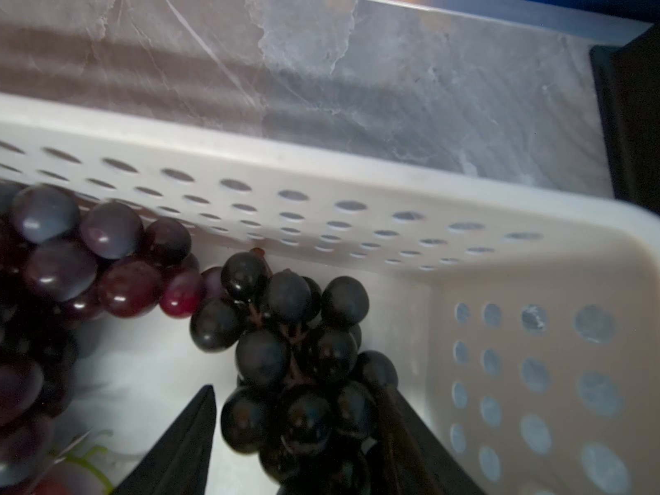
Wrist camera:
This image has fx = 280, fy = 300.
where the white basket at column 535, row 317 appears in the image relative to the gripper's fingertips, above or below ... above
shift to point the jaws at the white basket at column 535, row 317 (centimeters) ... right by 7.1; up by 3.2
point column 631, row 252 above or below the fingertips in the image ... above
